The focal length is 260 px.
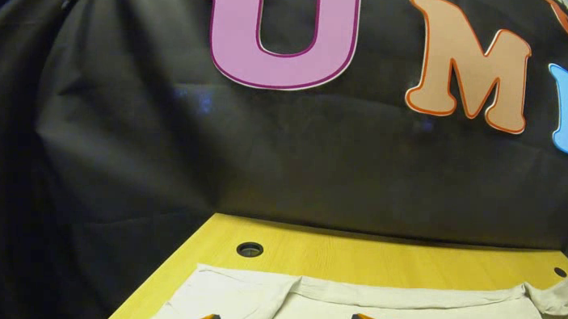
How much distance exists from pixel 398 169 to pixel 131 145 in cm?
57.4

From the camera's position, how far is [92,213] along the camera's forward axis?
0.50 metres

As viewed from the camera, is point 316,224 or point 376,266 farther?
point 316,224

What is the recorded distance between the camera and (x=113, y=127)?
496 mm

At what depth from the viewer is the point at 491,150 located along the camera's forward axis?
0.41 meters

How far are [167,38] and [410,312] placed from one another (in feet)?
2.43

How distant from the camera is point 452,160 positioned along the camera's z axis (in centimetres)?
44.3

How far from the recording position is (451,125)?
16.60 inches

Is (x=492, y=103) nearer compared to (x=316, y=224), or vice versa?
(x=492, y=103)

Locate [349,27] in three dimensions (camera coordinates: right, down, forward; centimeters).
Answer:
(11.0, -27.5, 39.6)

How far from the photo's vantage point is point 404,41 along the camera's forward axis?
0.39 m

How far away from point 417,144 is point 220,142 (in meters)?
0.40

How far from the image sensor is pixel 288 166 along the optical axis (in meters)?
0.53

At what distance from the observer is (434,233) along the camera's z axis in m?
0.51

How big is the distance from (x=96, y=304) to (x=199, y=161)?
23.03 inches

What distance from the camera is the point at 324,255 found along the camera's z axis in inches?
19.00

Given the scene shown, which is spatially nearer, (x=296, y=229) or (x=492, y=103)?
(x=492, y=103)

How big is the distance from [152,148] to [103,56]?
0.29 meters

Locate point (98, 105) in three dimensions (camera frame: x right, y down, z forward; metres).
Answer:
(-0.417, -0.166, 0.474)

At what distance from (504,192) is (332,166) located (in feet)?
1.37

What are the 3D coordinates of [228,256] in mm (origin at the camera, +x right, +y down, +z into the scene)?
(-112, 213, 466)
